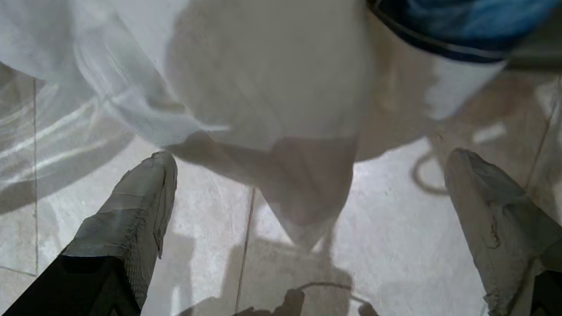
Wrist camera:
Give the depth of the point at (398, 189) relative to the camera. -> 46 cm
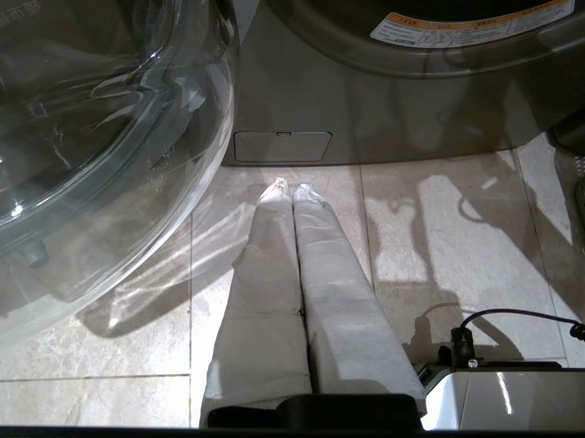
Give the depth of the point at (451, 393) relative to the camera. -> 46 cm
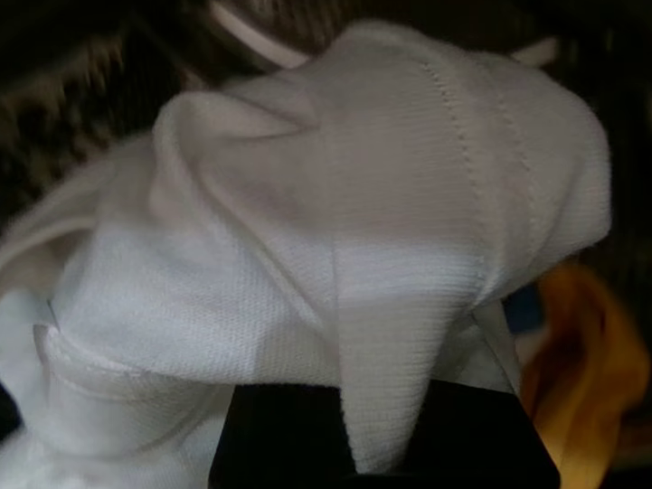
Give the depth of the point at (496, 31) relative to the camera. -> 52 cm
